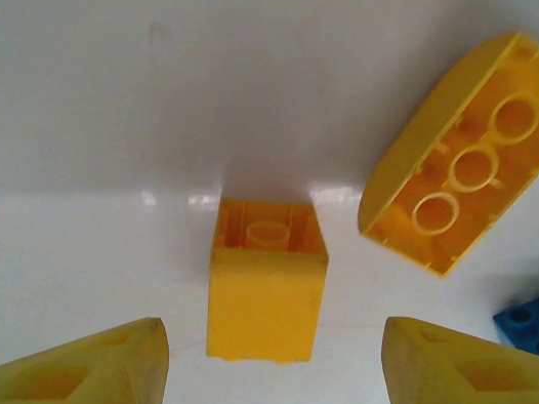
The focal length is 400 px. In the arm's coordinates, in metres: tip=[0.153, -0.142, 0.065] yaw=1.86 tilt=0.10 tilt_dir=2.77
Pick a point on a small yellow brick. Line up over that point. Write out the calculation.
Small yellow brick: at (267, 292)
Spot straight below the gripper: (270, 291)
Offset right in the picture: about 0.000 m
Offset up in the picture: about 0.000 m
Picture right, in the arm's axes = (cos(yaw), sin(yaw)) = (cos(1.86), sin(1.86)) = (-0.285, 0.958)
Picture up, in the arm's axes = (-sin(yaw), cos(yaw)) = (-0.958, -0.285)
Move = offset right * picture right + offset up * picture up = 0.000 * (-0.285, 0.958) + 0.000 * (-0.958, -0.285) = (0.000, 0.000) m
Goal = tip + move = (0.153, -0.142) + (0.000, 0.000) = (0.153, -0.142) m
Length of the move = sqrt(0.000^2 + 0.000^2) = 0.000 m
Already lined up (within 0.02 m)? 0.000 < 0.02, so yes
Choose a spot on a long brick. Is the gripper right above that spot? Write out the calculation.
Long brick: at (472, 190)
Spot straight below the gripper: (270, 291)
Offset right in the picture: about 0.056 m
Offset up in the picture: about 0.025 m
Picture right, in the arm's axes = (cos(yaw), sin(yaw)) = (cos(1.86), sin(1.86)) = (-0.285, 0.958)
Picture up, in the arm's axes = (-sin(yaw), cos(yaw)) = (-0.958, -0.285)
Move = offset right * picture right + offset up * picture up = 0.056 * (-0.285, 0.958) + 0.025 * (-0.958, -0.285) = (-0.040, 0.047) m
Goal = tip + move = (0.153, -0.142) + (-0.040, 0.047) = (0.113, -0.095) m
Length of the move = sqrt((-0.040)^2 + 0.047^2) = 0.062 m
Lined up (within 0.02 m)? 0.062 >= 0.02, so no
